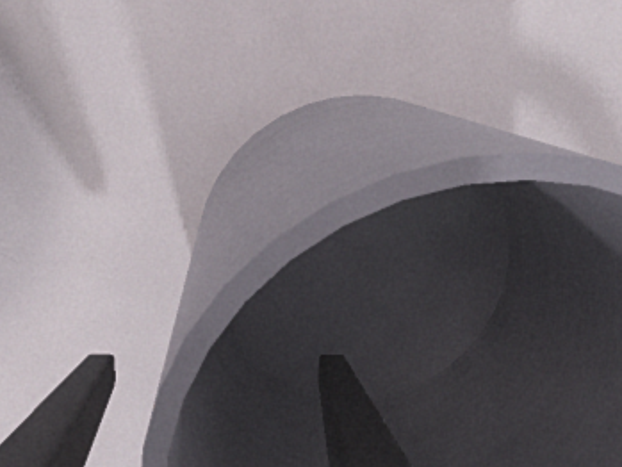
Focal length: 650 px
Query: Distance between point <471, 441> and point <535, 255> please
Give it in millimeters.
Result: 45
Query: What distance separates the mug at <499, 369> from point <460, 236> (millimeters)?
Result: 34
Query: What's the camera's distance to point <464, 196> (millimeters)?
Result: 168
Query: Now find how far point <120, 257> is from point <464, 196>. Give it in millimeters.
Result: 90
